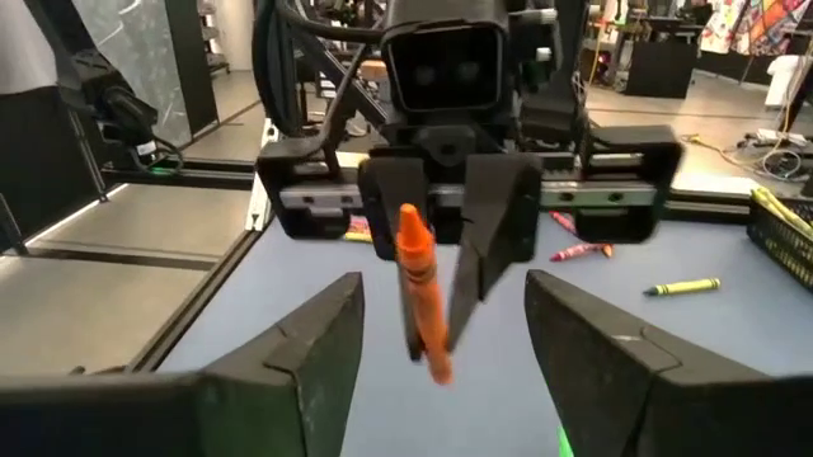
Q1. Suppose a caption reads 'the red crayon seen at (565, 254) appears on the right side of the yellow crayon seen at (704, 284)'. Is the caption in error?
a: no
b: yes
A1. b: yes

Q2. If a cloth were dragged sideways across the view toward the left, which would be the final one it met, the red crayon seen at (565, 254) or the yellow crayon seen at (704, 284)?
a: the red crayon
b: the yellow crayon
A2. a: the red crayon

